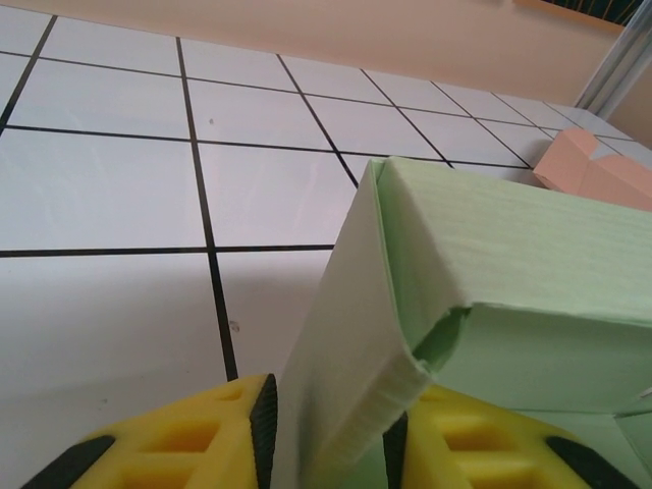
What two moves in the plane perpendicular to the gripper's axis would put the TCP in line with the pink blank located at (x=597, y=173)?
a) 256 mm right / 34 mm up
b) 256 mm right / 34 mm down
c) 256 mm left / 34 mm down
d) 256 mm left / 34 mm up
b) 256 mm right / 34 mm down
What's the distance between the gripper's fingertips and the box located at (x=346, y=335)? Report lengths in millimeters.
20 mm
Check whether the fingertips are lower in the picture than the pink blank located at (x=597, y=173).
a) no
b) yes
b) yes
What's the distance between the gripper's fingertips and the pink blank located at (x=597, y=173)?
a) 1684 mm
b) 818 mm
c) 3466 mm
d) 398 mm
d) 398 mm
